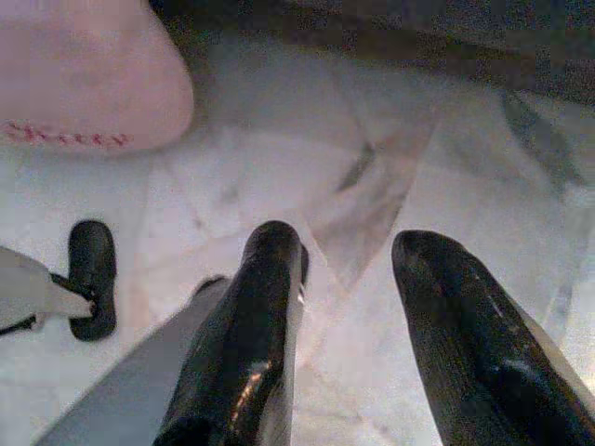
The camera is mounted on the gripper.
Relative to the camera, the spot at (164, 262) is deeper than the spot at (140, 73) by 20cm.
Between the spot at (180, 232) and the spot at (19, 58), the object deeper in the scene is the spot at (180, 232).
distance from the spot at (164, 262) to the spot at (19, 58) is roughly 35cm
